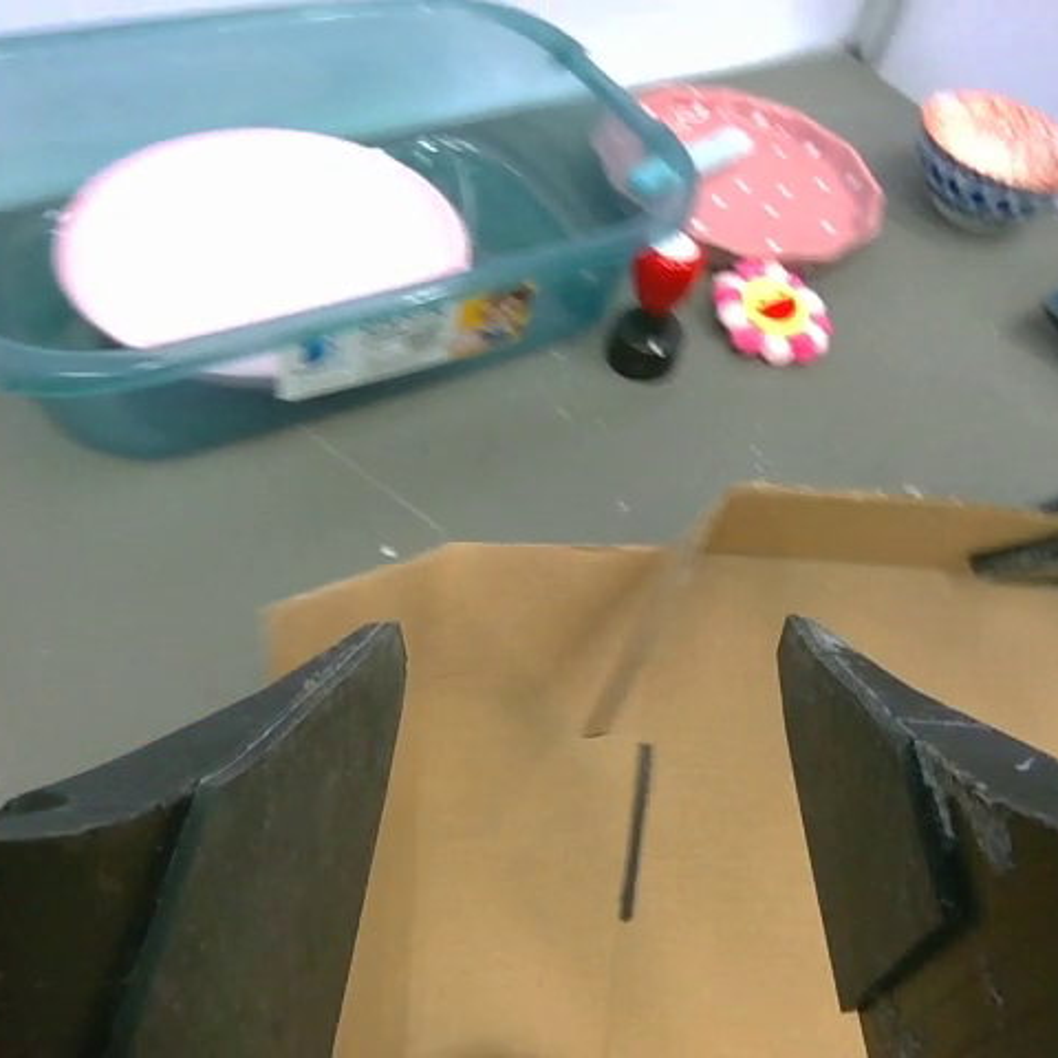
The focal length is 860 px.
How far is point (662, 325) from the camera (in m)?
0.455
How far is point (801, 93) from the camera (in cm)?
69.7
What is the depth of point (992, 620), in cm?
24.2
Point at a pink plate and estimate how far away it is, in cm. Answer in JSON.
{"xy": [210, 232], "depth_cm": 46.4}
